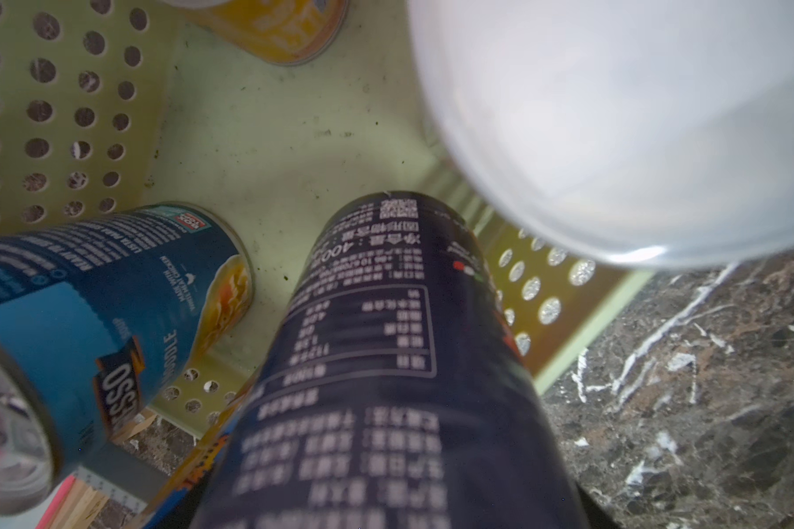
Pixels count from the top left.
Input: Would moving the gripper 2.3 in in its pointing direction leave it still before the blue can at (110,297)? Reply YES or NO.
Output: NO
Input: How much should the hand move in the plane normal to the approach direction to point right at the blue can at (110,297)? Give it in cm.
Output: Go 10.1 cm to the left and 2.9 cm up.
